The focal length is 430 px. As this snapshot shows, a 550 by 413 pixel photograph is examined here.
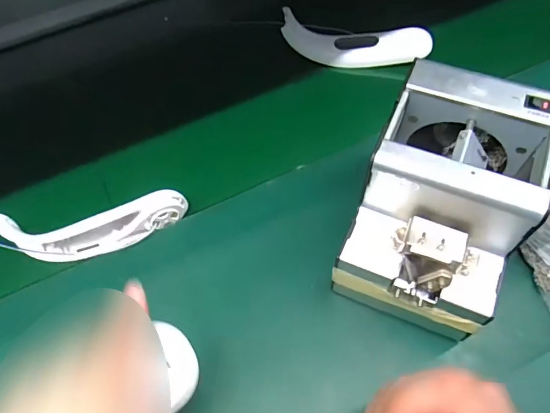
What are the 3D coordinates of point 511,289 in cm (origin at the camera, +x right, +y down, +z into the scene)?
(23.1, 8.1, 42.1)

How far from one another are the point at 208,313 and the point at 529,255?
1.076 feet

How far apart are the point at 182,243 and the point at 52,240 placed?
13.1 centimetres

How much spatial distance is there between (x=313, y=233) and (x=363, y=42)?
296 mm

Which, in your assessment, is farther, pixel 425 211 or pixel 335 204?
pixel 335 204

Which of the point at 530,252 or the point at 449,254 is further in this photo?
the point at 530,252

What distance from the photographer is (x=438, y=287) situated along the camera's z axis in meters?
0.33

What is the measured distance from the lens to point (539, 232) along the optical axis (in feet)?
1.35

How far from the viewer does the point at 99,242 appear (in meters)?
0.46

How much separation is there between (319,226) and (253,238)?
0.239ft

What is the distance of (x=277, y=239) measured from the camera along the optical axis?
1.511ft

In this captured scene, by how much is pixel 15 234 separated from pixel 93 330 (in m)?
0.26

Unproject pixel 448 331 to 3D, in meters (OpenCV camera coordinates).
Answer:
(0.156, 0.112, 0.386)

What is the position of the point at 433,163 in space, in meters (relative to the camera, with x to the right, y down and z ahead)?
(0.118, -0.032, 0.322)

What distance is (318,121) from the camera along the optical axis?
515 millimetres

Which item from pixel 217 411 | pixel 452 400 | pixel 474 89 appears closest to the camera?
pixel 452 400

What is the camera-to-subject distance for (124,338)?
248 millimetres

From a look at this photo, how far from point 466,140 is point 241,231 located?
237 mm

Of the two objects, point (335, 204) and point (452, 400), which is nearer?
point (452, 400)

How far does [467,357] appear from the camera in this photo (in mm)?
392

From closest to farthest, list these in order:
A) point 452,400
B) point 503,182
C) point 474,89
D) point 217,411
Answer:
1. point 452,400
2. point 503,182
3. point 474,89
4. point 217,411

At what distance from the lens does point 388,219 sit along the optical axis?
37.0 centimetres

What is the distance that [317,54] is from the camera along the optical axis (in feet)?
1.92
